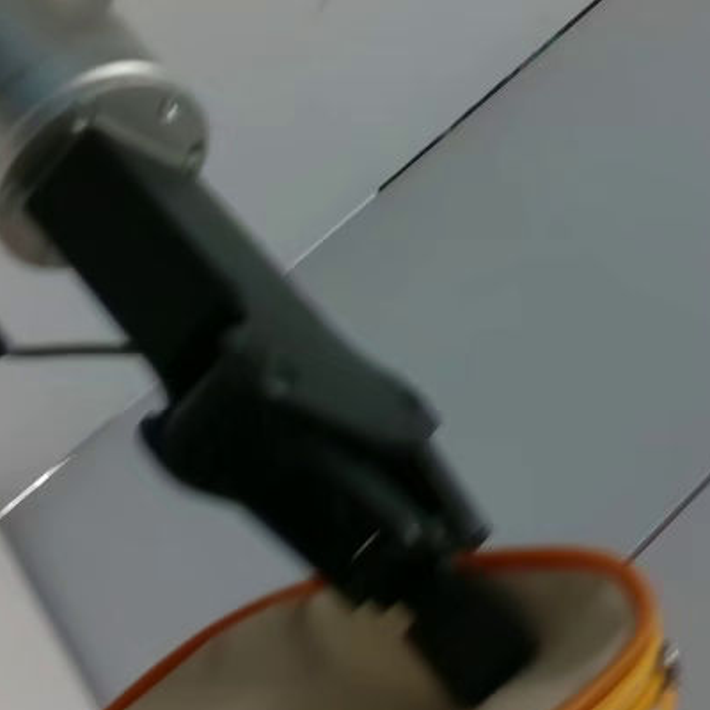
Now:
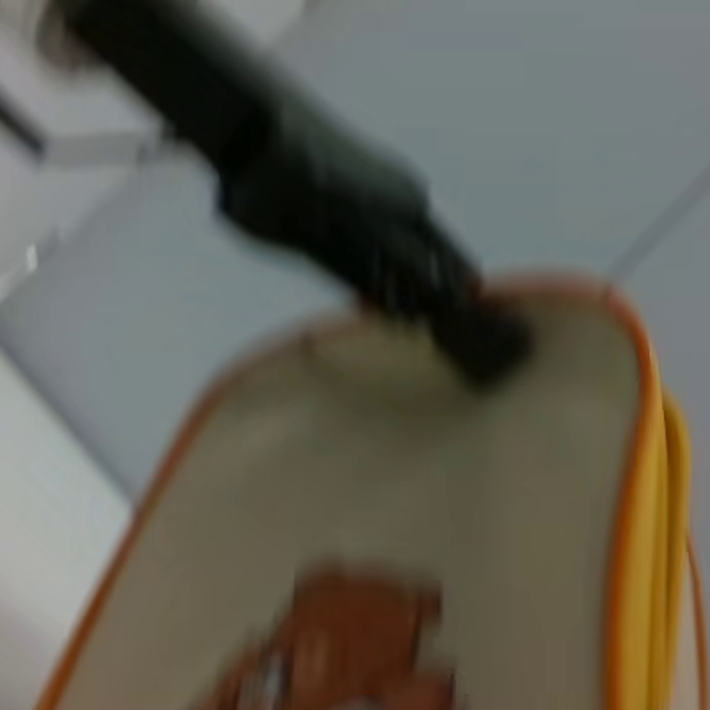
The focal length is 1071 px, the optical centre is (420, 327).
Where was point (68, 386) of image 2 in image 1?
[80, 601]
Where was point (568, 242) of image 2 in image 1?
[632, 468]
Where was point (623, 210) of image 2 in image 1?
[694, 436]
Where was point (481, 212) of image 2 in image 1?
[537, 430]
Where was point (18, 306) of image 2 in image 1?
[41, 510]
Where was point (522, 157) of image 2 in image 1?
[583, 374]
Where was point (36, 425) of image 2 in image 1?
[39, 645]
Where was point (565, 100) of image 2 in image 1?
[629, 317]
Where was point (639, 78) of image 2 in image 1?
out of view
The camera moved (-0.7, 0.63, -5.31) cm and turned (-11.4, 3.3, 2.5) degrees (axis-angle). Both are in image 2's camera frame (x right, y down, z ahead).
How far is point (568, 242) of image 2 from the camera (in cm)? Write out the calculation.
Match in image 1: (632, 468)
Lens distortion: small
Corrected for the turn = (632, 468) rotated by (11.4, -3.3, -2.5) degrees = (569, 246)
Disparity in y = 246 - 242 = 4 px, too small to triangulate
Depth ≈ 69.5 cm
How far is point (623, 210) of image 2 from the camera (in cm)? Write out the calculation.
Match in image 1: (694, 436)
Lens distortion: small
Corrected for the turn = (694, 436) rotated by (11.4, -3.3, -2.5) degrees = (629, 212)
Disparity in x = 629 - 623 = 6 px, too small to triangulate
Depth ≈ 69.3 cm
